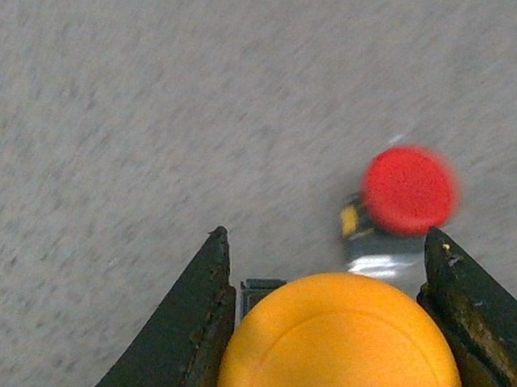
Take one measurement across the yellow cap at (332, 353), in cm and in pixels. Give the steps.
True size ≈ 3.3 cm
Edge pixels: (225, 353), (451, 353)
Apparent size = 451 - 225 = 226 px
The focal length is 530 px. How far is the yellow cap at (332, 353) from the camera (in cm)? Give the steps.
Distance from the camera = focal length * true size / apparent size = 530 * 3.3 / 226 = 7.7 cm
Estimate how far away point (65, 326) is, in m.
0.246
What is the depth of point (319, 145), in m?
0.301
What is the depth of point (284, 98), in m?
0.318
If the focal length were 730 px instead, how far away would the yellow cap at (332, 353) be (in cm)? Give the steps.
Distance from the camera = focal length * true size / apparent size = 730 * 3.3 / 226 = 10.7 cm
